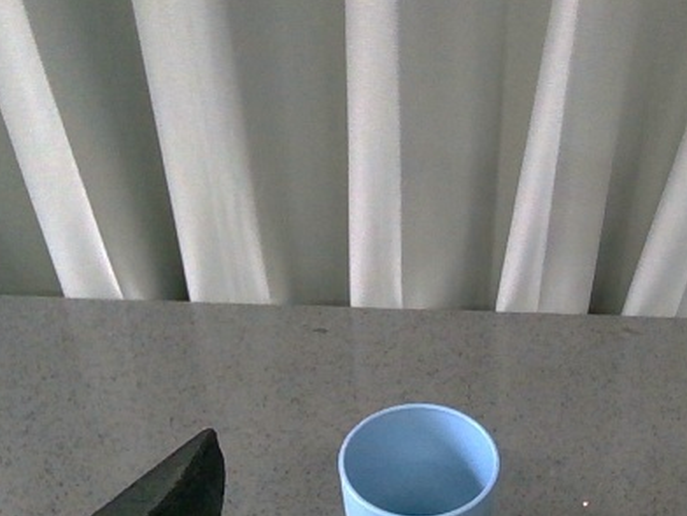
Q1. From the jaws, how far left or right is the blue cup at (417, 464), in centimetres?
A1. Should be 2.2 cm left.

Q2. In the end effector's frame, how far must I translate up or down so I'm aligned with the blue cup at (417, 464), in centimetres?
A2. Shift 20.1 cm down.

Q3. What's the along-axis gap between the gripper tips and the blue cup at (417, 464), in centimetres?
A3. Approximately 21.8 cm.

